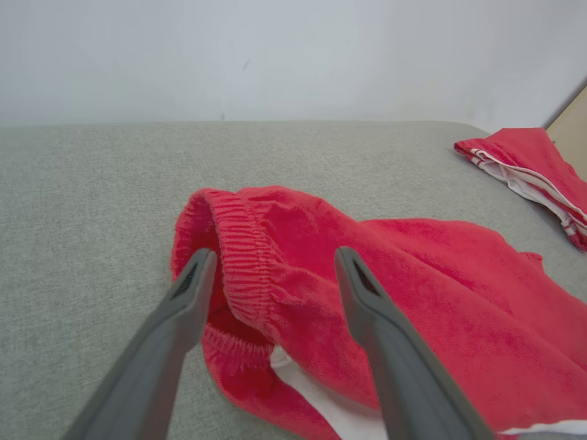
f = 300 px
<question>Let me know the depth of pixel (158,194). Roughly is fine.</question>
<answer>About 0.22 m from the camera.</answer>
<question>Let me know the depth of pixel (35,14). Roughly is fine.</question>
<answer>About 0.33 m from the camera.</answer>
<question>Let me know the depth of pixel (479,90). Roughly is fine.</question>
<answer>About 0.85 m from the camera.</answer>
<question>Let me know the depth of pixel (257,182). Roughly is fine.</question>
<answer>About 0.26 m from the camera.</answer>
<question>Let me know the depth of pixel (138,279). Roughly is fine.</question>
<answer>About 0.16 m from the camera.</answer>
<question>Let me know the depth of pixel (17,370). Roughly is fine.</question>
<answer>About 0.12 m from the camera.</answer>
